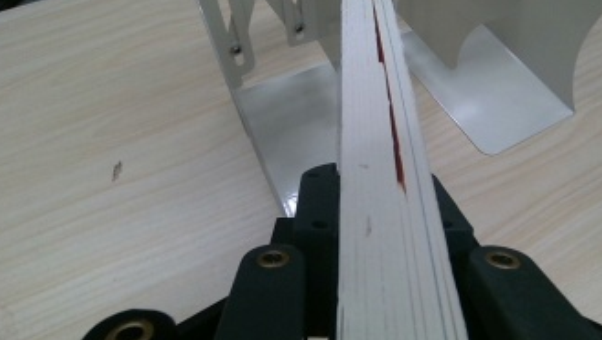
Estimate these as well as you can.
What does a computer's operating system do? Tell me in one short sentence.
It manages the computer's hardware and lets other programs run on it.
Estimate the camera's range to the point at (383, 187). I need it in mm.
~81 millimeters.
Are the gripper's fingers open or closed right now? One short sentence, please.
The fingers look closed around the pale object between them.
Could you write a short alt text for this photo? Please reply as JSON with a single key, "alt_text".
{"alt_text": "Black gripper fingers on either side of a pale, layered object with a reddish streak, above a light wood-grain surface with grey metal pieces behind."}
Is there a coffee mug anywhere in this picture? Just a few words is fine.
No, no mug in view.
